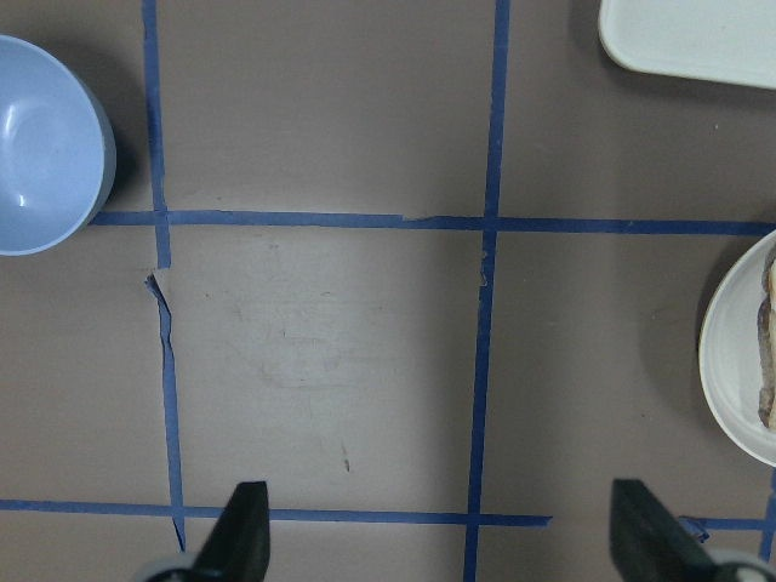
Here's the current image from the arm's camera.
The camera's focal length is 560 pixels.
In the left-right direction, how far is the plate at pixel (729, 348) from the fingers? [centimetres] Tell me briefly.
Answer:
Just about 24.1 centimeters to the right.
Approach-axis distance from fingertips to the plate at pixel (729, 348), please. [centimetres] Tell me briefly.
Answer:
26.6 centimeters or so.
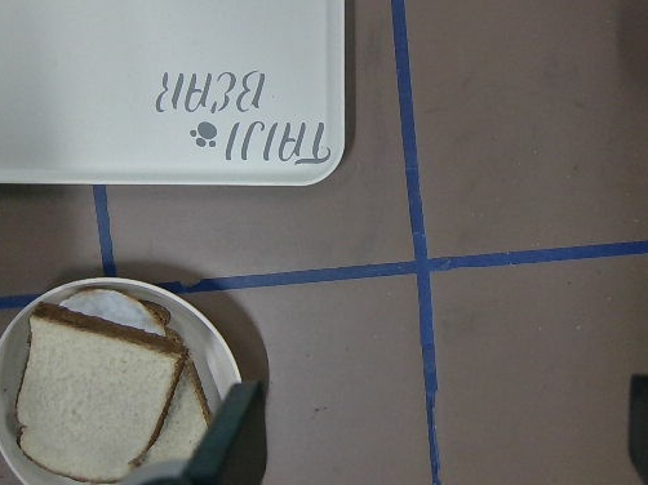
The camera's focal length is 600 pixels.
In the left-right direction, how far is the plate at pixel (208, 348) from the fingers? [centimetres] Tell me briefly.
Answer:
Just about 16.4 centimeters to the left.
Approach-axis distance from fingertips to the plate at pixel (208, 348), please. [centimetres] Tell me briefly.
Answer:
30.6 centimeters or so.
